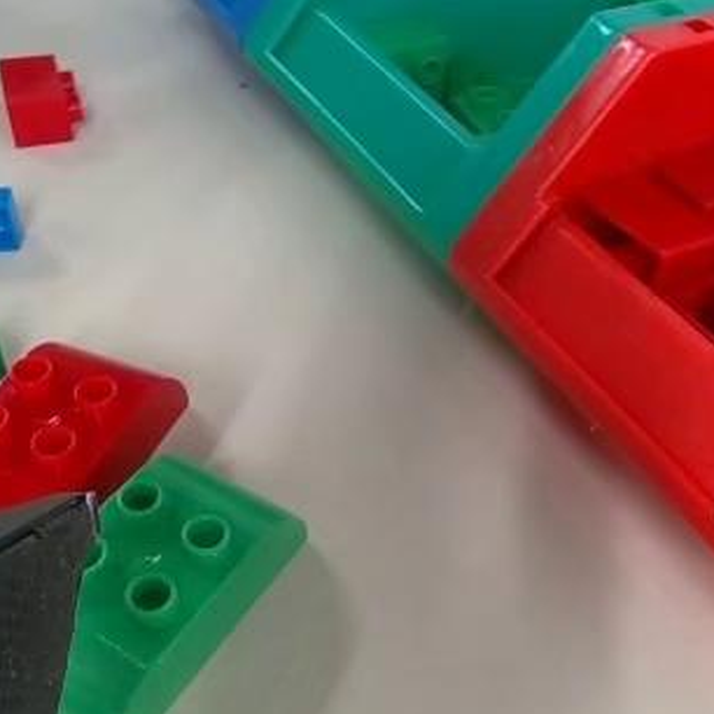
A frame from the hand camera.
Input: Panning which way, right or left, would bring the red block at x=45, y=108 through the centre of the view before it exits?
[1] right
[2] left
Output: 2
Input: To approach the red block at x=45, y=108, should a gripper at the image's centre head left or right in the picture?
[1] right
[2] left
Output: 2
